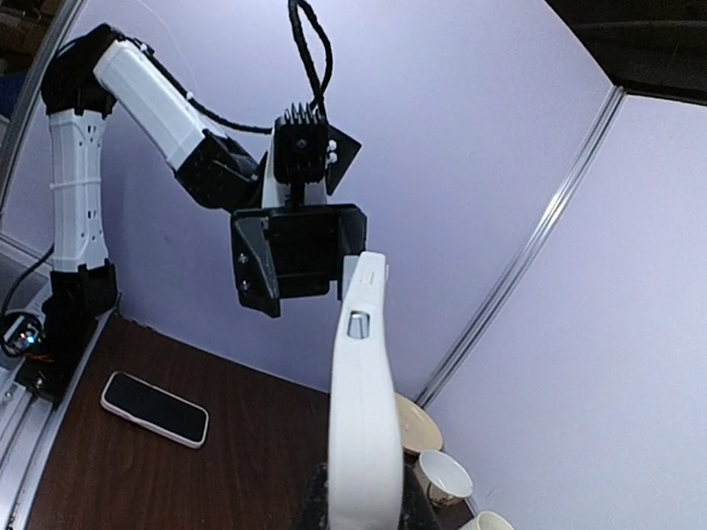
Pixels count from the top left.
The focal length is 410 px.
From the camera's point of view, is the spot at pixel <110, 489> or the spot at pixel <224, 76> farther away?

The spot at pixel <224, 76>

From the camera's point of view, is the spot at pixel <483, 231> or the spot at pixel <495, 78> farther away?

The spot at pixel <483, 231>

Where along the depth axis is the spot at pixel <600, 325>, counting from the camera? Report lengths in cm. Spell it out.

Sixty-six centimetres

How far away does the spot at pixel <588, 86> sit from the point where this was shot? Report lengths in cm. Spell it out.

Seventy-five centimetres

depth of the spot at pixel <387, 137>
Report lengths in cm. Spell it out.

Sixty-nine centimetres

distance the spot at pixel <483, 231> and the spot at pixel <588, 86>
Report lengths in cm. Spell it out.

Forty-two centimetres

